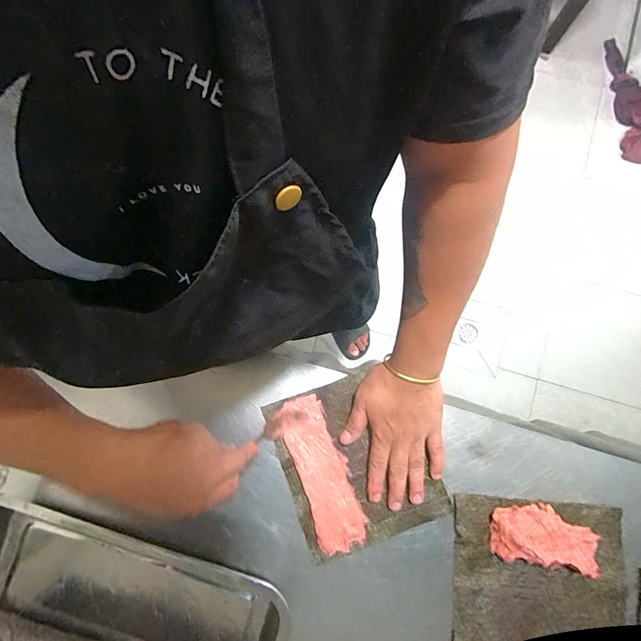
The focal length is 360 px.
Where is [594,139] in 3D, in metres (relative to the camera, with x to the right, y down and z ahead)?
(1.049, -0.694, 1.379)

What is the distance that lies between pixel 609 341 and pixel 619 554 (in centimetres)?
109.2

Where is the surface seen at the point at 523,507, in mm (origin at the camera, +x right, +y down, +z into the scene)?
(248, 228, 440)

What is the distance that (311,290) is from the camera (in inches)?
10.96

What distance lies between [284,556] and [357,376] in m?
0.240

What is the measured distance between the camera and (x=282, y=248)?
0.229 metres

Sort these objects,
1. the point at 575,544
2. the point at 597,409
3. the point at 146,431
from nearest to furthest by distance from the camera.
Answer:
the point at 146,431 → the point at 575,544 → the point at 597,409

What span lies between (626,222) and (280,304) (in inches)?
65.73

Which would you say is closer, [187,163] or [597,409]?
[187,163]

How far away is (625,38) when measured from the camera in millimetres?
1405

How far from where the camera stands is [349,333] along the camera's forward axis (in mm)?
1257

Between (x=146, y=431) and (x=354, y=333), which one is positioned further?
(x=354, y=333)

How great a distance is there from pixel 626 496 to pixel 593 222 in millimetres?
1326

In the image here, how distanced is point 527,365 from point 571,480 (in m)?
0.914

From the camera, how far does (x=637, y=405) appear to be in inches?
48.52

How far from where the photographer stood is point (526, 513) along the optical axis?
43.5 cm

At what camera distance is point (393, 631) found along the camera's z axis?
430 mm

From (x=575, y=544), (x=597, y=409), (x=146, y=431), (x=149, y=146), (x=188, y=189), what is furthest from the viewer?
(x=597, y=409)

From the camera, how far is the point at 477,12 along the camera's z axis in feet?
0.567

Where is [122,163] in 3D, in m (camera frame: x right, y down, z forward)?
(-0.087, -0.069, 0.157)

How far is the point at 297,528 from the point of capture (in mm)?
452

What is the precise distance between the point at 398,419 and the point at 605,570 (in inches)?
12.22

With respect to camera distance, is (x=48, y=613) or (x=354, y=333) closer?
(x=48, y=613)
